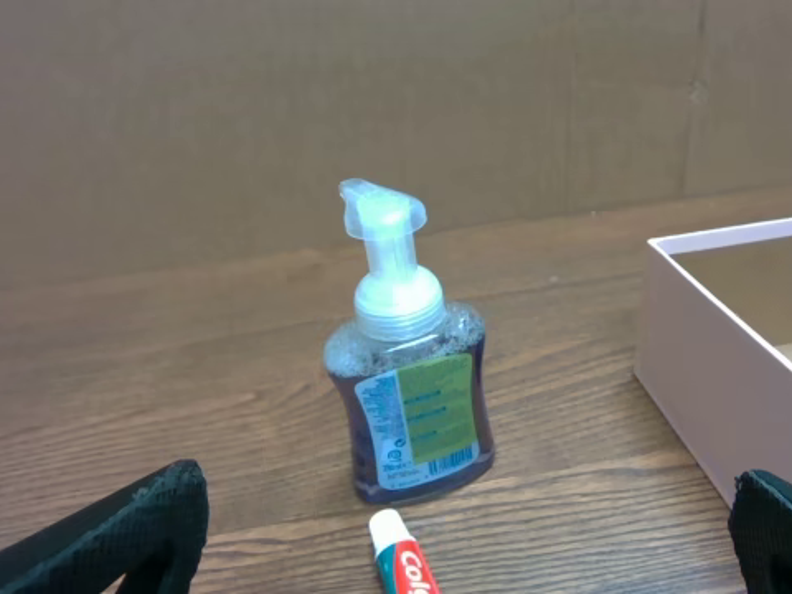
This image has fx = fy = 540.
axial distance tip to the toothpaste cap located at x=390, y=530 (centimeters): 11.5
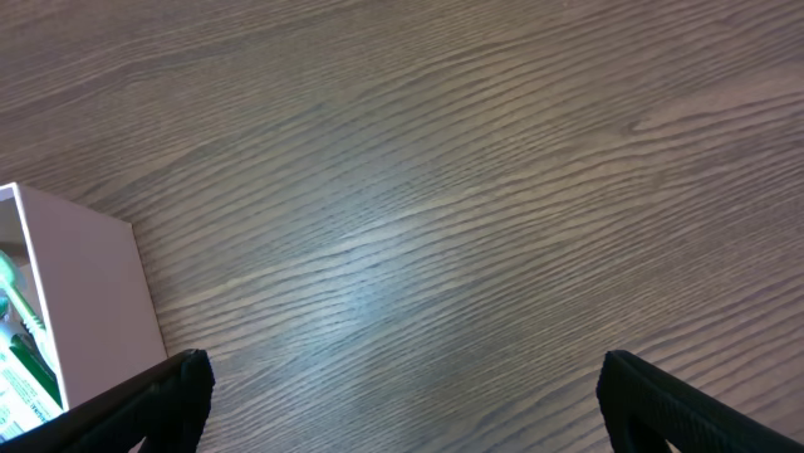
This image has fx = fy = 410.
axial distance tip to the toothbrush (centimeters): 14.4
